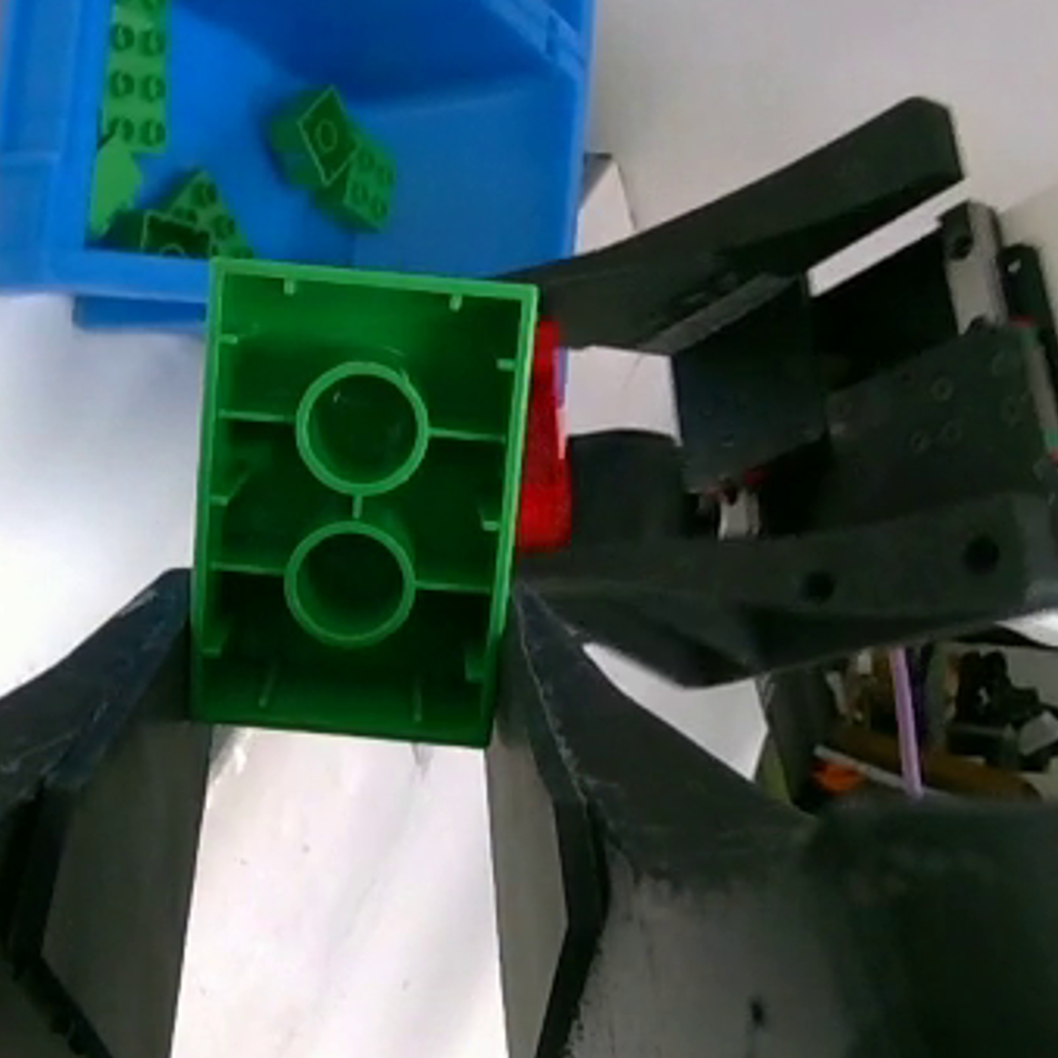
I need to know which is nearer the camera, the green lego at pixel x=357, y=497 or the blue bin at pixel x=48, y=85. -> Looks like the green lego.
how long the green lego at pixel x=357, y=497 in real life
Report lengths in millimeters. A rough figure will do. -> It's 48mm long.
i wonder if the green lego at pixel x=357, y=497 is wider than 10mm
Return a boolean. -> true
